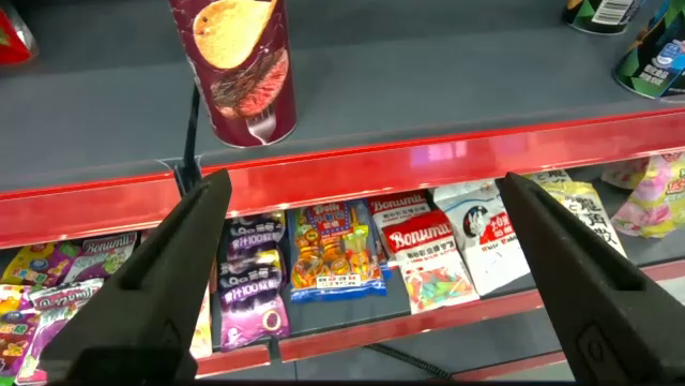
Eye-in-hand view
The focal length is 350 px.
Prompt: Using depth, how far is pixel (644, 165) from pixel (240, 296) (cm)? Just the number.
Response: 78.6

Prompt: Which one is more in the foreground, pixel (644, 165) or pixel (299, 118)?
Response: pixel (299, 118)

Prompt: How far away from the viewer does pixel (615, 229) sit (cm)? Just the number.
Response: 71.2

